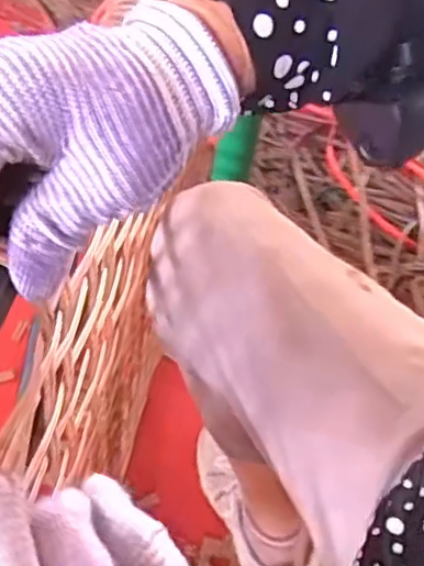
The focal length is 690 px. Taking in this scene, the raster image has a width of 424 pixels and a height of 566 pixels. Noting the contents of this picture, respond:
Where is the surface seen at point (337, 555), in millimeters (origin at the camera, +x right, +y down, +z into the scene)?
(75, 168, 476)

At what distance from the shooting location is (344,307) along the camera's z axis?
0.511 m

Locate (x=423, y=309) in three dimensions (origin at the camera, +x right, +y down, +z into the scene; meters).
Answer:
(0.284, 0.030, 1.012)

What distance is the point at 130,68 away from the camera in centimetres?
20.5

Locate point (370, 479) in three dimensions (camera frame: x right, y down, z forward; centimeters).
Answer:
(9.7, 12.2, 47.8)

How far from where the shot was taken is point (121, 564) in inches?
9.30

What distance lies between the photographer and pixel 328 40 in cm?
24.2

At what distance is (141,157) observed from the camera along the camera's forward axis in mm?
207

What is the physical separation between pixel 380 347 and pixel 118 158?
0.327m

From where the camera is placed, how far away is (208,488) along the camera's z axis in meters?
0.797

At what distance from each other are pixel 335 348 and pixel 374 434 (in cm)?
5.9

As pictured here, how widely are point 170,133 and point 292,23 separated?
59 mm

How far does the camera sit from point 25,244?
21.6 centimetres

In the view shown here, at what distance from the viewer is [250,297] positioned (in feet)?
1.730

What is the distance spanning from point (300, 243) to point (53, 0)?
1.065 metres

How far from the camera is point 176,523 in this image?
81.6 cm

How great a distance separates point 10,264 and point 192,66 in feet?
0.288
